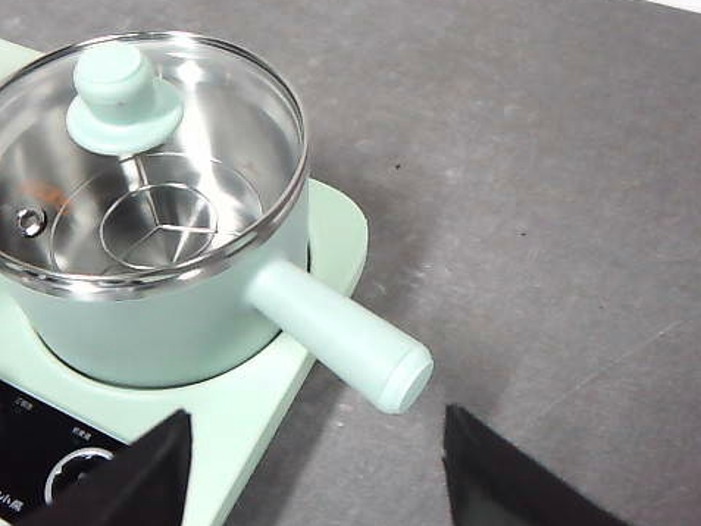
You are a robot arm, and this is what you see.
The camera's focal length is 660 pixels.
### Depth estimate for pixel x=11, y=347, please. I need it in millimetres. Roughly is fine. Spell it out.
three hundred thirty-one millimetres

### Which is nearer in depth, pixel x=177, y=478 or pixel x=337, y=187?
pixel x=177, y=478

### closer one? pixel x=510, y=520 / pixel x=440, y=495
pixel x=510, y=520

### Determine the distance from pixel x=11, y=347 to pixel x=337, y=187. I need it in millimetres. Roughly is fine. Spell it out.
two hundred forty-three millimetres

### Figure out the depth difference between pixel x=617, y=49 and the closer pixel x=196, y=90
I need it in millimetres. Roughly is fine. Spell it out.
two hundred forty-eight millimetres

